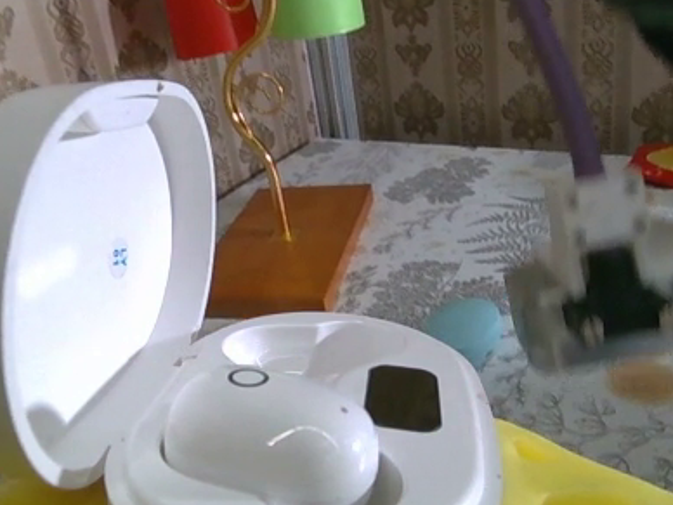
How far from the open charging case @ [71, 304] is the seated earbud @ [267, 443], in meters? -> Estimated: 0.032 m.
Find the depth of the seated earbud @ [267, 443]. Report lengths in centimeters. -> The camera is 6.1 cm from the seated earbud @ [267, 443].
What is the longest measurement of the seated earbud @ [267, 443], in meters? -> 0.022 m or so.
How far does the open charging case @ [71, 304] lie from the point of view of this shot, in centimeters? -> Close to 7.9 cm.
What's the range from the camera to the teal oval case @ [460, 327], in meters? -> It's roughly 0.416 m from the lens.
